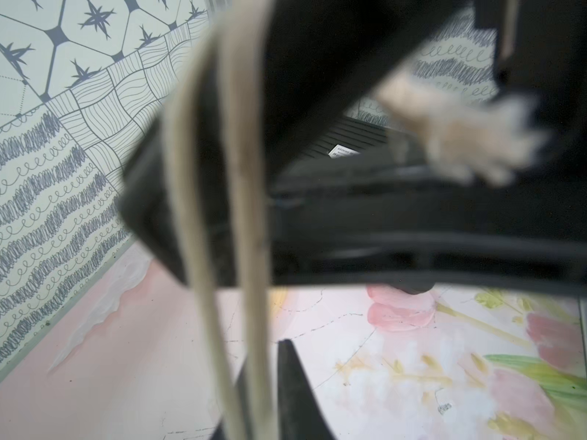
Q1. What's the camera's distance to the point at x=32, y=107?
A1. 31.4 centimeters.

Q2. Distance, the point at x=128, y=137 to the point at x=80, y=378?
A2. 38.9 centimeters.

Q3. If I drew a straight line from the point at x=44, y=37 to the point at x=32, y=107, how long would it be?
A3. 9.1 centimeters.

